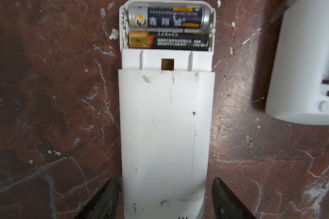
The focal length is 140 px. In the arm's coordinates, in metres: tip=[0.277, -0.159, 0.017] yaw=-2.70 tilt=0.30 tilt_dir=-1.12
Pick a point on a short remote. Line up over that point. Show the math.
Short remote: at (163, 132)
Where the gripper would land: (164, 187)
Error right in the picture: about -0.001 m
Error up in the picture: about 0.038 m
Picture right, in the arm's axes = (cos(yaw), sin(yaw)) = (cos(-2.70), sin(-2.70)) = (-0.904, -0.427)
Picture up, in the arm's axes = (-sin(yaw), cos(yaw)) = (0.427, -0.904)
Move = error right * picture right + error up * picture up = -0.001 * (-0.904, -0.427) + 0.038 * (0.427, -0.904) = (0.017, -0.034) m
New position = tip + move = (0.277, -0.159) + (0.017, -0.034) = (0.294, -0.193) m
Length of the move = sqrt(0.017^2 + (-0.034)^2) = 0.038 m
Lined up before the move (within 0.02 m)? 0.038 >= 0.02, so no
